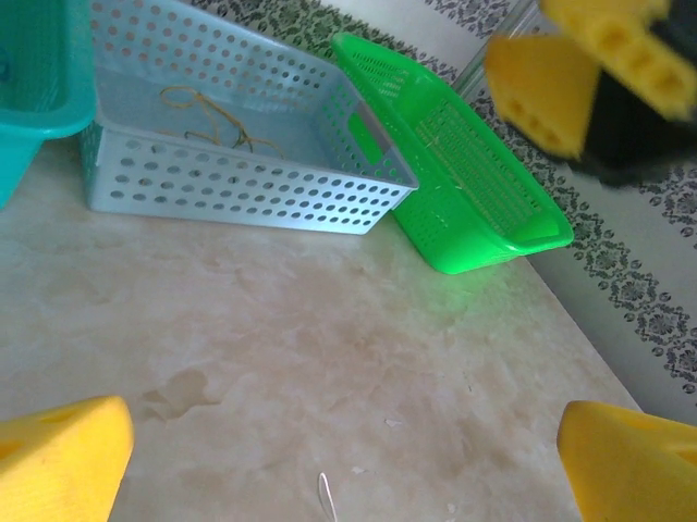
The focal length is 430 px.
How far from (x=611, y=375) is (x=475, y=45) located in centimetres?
60.2

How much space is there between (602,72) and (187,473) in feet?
0.948

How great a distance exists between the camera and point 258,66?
468 millimetres

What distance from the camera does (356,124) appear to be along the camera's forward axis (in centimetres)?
48.9

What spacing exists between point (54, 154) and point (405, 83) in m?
0.527

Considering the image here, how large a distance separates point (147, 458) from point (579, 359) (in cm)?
54.7

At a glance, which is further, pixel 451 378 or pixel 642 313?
pixel 642 313

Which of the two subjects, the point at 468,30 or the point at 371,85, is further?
the point at 468,30

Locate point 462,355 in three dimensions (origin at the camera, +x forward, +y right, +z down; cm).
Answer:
(43.4, 12.3, 9.2)

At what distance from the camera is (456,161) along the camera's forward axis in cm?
68.4

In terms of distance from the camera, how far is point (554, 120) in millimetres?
192

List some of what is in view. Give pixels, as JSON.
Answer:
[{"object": "yellowish cable", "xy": [227, 115]}]

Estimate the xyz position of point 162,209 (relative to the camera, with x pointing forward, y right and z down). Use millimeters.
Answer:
(321, -134, -42)

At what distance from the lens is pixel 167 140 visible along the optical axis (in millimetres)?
265

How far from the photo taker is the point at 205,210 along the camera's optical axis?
1.109 feet

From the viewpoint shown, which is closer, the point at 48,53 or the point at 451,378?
the point at 48,53

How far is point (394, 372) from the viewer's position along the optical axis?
36.6 cm

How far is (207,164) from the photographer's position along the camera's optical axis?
0.297m
